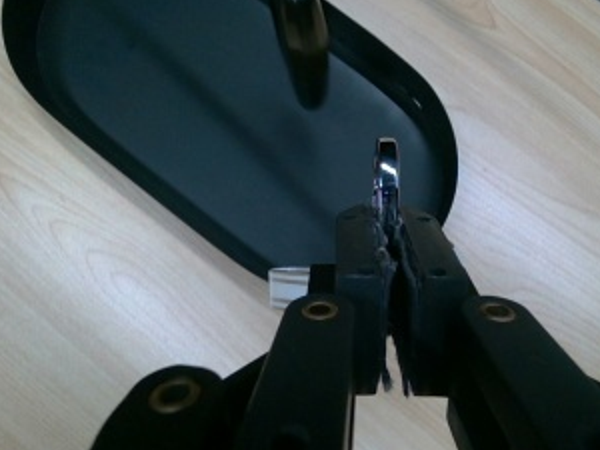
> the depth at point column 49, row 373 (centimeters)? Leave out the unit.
27.5
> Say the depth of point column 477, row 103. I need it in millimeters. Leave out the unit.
278
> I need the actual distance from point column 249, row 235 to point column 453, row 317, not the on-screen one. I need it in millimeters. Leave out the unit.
208
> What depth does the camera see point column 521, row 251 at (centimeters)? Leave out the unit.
26.5
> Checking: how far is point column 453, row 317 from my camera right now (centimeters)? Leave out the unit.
7.6
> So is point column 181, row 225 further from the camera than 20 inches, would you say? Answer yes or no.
no
